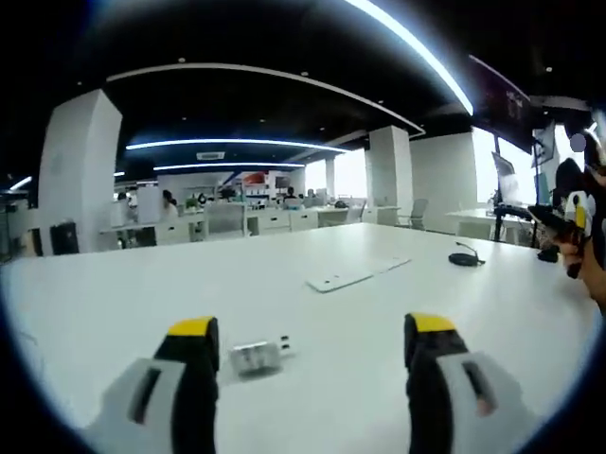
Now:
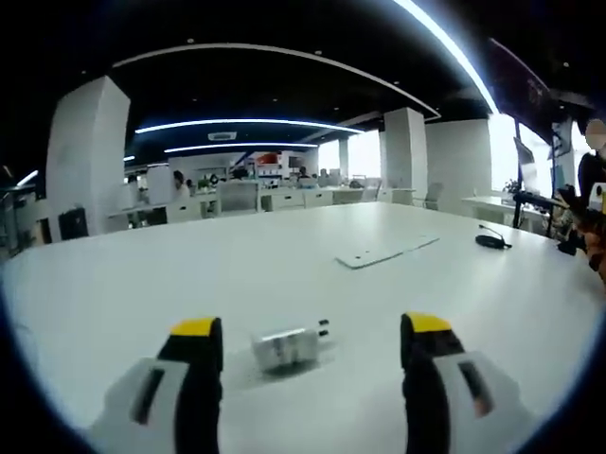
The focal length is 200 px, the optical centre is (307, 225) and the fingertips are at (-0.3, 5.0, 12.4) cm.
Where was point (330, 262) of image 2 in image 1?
[301, 286]
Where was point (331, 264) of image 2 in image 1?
[302, 288]
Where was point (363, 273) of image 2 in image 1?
[331, 296]
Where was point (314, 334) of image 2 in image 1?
[276, 347]
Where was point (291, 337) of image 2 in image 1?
[257, 348]
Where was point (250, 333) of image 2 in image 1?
[225, 342]
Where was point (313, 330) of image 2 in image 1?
[275, 343]
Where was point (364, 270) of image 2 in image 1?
[332, 293]
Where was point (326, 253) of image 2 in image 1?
[299, 277]
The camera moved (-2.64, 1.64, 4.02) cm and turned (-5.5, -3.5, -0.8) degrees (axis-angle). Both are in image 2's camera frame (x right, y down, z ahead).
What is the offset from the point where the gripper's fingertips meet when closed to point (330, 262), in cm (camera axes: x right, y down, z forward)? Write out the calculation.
In image 1: (301, 286)
Lens distortion: small
With the camera's turn undone = (301, 286) rotated by (5.5, 3.5, 0.8) degrees = (313, 266)
Shift in x = 313 - 330 = -17 px
Pixels from centre = 313 - 307 = 6 px
Depth = (focal length * move right - pixels from centre * move ahead) / shift = (200 * (-2.64) - 6 * 4.02) / (-17) = (-528 - 24.12) / (-17) = -552.12 / (-17) = 32.5 cm
Right of the camera ~ 3.9 cm
Down from the camera ~ 6.1 cm
From the fingertips = (right, down, depth) - fingertips = (3.9, 6.1, 32.5) - (-0.3, 5.0, 12.4) = (4.2, 1.1, 20.1) cm
Between the fingers? no
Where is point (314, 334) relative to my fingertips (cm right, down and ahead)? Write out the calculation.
In image 1: (276, 347)
Lens distortion: too large to triangulate
Depth by eye ~ 12.9 cm
Right of the camera ~ 0.5 cm
Down from the camera ~ 7.9 cm
From the fingertips = (right, down, depth) - fingertips = (0.5, 7.9, 12.9) - (-0.3, 5.0, 12.4) = (0.8, 2.9, 0.5) cm
Between the fingers? no
